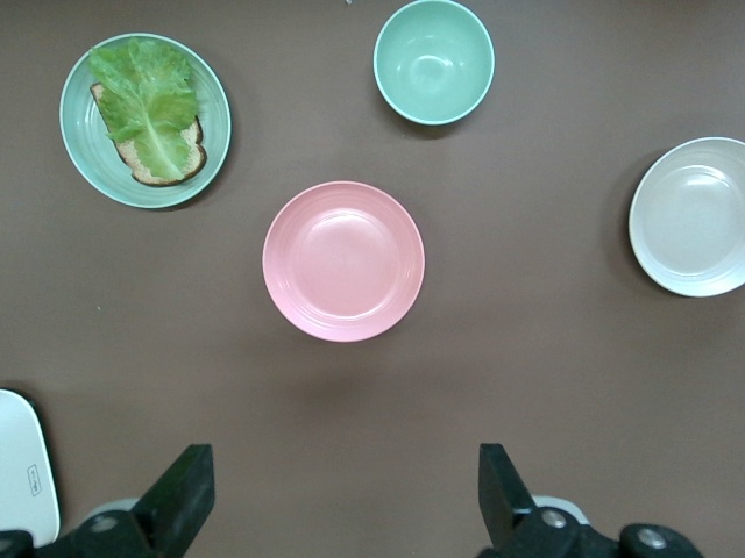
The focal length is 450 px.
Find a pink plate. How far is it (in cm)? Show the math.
Position in the image: (343, 262)
Edge pixels: (286, 204), (401, 319)
Size in the image = √((401 - 286)² + (319 - 204)²) = 163 px
Actual size ≈ 20.0 cm
Depth = focal length · actual size / size in the image = 450 · 20.0 / 163 = 55.2 cm
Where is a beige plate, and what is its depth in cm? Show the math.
Position in the image: (693, 216)
Edge pixels: (686, 142), (686, 295)
Size in the image = 295 - 142 = 153 px
Actual size ≈ 19.1 cm
Depth = focal length · actual size / size in the image = 450 · 19.1 / 153 = 56.2 cm
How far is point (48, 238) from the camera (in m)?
0.566
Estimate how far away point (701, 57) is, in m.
0.553
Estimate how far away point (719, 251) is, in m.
0.579
